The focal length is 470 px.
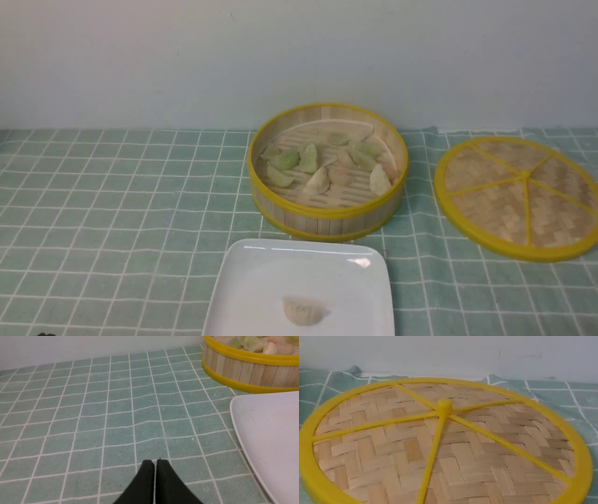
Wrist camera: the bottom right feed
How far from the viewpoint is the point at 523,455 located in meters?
0.38

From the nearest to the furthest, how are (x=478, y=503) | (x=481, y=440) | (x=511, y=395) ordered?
(x=478, y=503) < (x=481, y=440) < (x=511, y=395)

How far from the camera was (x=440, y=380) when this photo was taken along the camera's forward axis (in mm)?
498

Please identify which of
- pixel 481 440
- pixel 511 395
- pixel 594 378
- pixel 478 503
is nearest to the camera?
pixel 478 503

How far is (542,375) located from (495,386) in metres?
0.09

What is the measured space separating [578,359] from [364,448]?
0.29m

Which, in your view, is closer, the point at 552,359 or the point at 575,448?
the point at 575,448

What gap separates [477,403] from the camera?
444 millimetres

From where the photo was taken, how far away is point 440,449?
1.215ft

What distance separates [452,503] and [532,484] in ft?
0.21

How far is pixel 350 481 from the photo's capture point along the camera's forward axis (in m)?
0.34

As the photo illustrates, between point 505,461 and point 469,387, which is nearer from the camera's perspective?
point 505,461

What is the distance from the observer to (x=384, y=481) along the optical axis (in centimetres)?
34.3

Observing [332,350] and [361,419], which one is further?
[332,350]

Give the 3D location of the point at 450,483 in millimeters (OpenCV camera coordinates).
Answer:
(2, 46, 343)

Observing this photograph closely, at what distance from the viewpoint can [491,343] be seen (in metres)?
0.54

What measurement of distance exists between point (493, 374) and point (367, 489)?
27.1 cm

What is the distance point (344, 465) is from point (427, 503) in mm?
77

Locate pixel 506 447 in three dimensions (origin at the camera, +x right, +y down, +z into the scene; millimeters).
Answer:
(46, 22, 386)

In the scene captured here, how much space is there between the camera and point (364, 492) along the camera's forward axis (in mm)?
334

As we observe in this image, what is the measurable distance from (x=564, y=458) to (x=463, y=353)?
0.668 feet

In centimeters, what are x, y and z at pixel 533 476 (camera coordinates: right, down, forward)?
(6.4, 4.3, 36.2)

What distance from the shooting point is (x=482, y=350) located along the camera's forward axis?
0.55m
